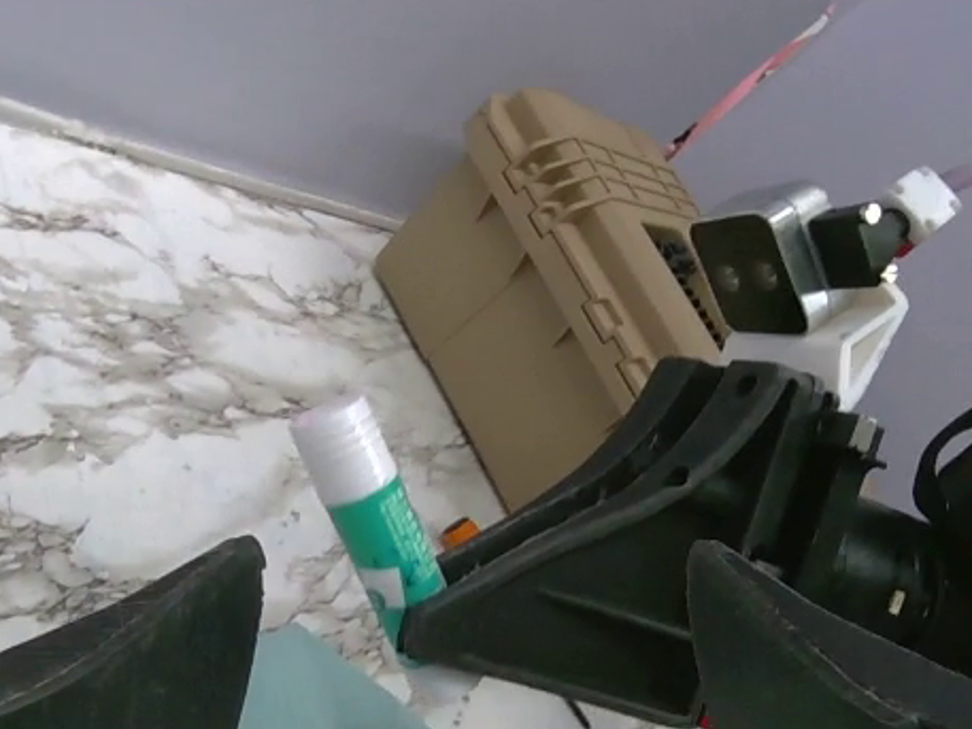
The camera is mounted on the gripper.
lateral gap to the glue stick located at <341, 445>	Left by 3 cm
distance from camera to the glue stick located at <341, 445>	19 cm
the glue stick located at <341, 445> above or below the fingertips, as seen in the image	Above
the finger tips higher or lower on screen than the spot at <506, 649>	Higher
